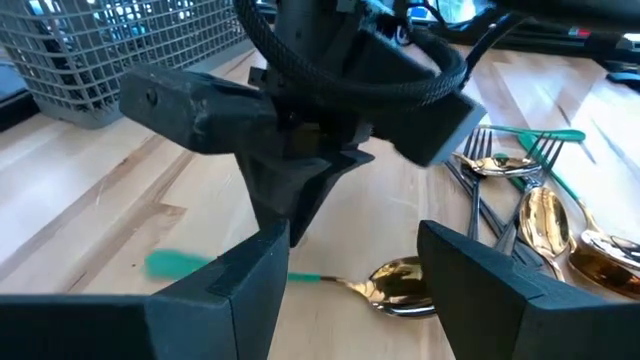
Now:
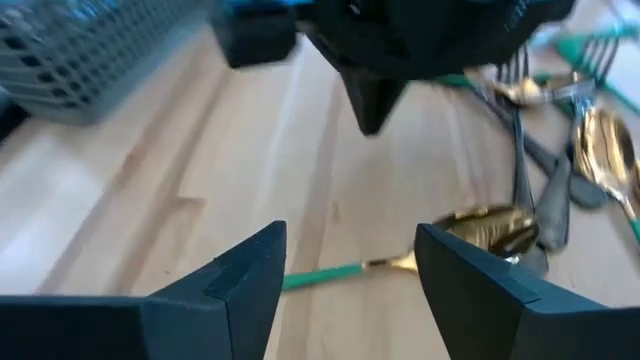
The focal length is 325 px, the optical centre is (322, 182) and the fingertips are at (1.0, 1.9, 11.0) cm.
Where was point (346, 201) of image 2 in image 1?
[316, 227]
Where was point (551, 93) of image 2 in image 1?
[506, 170]
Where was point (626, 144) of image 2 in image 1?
[562, 218]
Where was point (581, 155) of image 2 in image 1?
[524, 222]
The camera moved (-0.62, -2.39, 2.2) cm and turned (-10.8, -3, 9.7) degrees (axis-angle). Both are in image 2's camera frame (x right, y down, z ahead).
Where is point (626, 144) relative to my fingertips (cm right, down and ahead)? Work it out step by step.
Same point in image 1: (562, 218)
Lens distortion: small
Corrected for the turn = (562, 218) rotated by (10.8, 3, -9.7) degrees = (589, 112)
Shift in x = 589 - 626 = -37 px
Pixels from centre = 589 - 322 = 267 px
Depth = (focal length * move right - pixels from centre * move ahead) / shift = (325 * (-0.62) - 267 * 2.2) / (-37) = (-201.5 - 587.4) / (-37) = -788.9 / (-37) = 21.3 cm
Right of the camera ~ 20.2 cm
Down from the camera ~ -2.6 cm
Offset = (right, down, depth) - fingertips = (20.2, -2.6, 21.3) - (1.0, 1.9, 11.0) = (19.2, -4.5, 10.3) cm
Would the fingertips close on that exact spot? no
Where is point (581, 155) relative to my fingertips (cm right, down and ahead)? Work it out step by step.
Same point in image 1: (524, 222)
Lens distortion: small
Corrected for the turn = (524, 222) rotated by (10.8, 3, -9.7) degrees = (548, 124)
Shift in x = 548 - 581 = -33 px
Pixels from centre = 548 - 322 = 226 px
Depth = (focal length * move right - pixels from centre * move ahead) / shift = (325 * (-0.62) - 226 * 2.2) / (-33) = (-201.5 - 497.2) / (-33) = -698.7 / (-33) = 21.2 cm
Right of the camera ~ 17.2 cm
Down from the camera ~ -1.8 cm
Offset = (right, down, depth) - fingertips = (17.2, -1.8, 21.2) - (1.0, 1.9, 11.0) = (16.2, -3.7, 10.2) cm
Would the fingertips close on that exact spot? no
